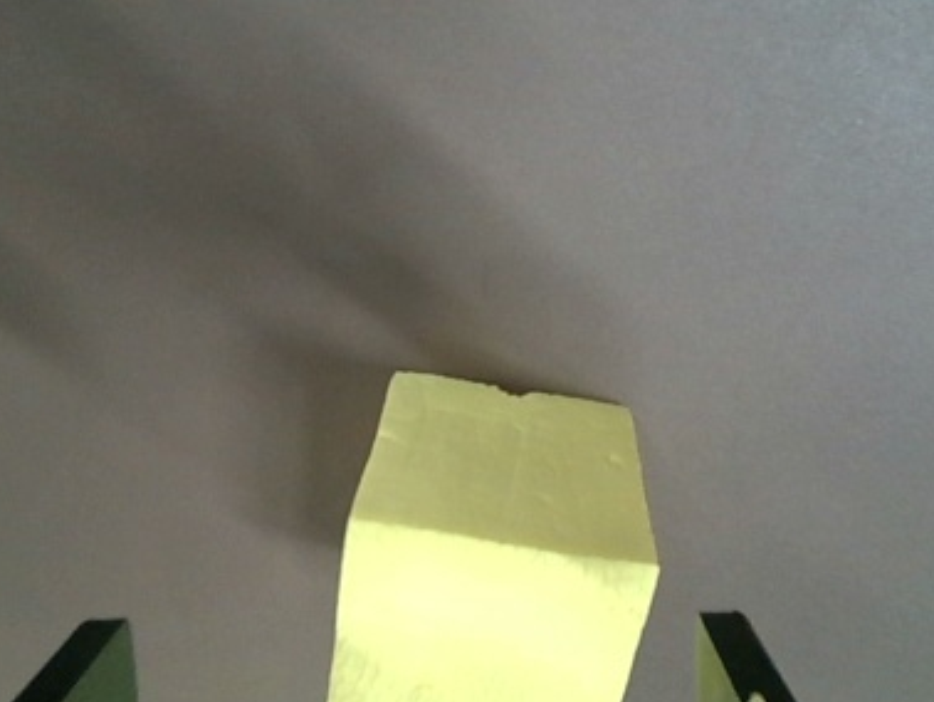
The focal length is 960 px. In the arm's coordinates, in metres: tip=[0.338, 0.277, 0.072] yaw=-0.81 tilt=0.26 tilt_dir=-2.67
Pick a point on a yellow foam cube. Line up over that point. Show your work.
Yellow foam cube: pixel (495, 577)
Spot straight below the gripper: (430, 554)
Offset right in the picture ≈ 0.012 m
Offset up in the picture ≈ -0.005 m
Picture right, in the arm's axes = (cos(yaw), sin(yaw)) = (cos(-0.81), sin(-0.81)) = (0.689, -0.724)
Picture up, in the arm's axes = (-sin(yaw), cos(yaw)) = (0.724, 0.689)
Move = offset right × picture right + offset up × picture up = 0.012 × (0.689, -0.724) + (-0.005) × (0.724, 0.689) = (0.005, -0.012) m
New position = tip + move = (0.338, 0.277) + (0.005, -0.012) = (0.343, 0.265) m
Length of the move = √(0.005² + (-0.012)²) = 0.013 m
Lined up before moving (within 0.02 m)? 0.013 < 0.02, so yes
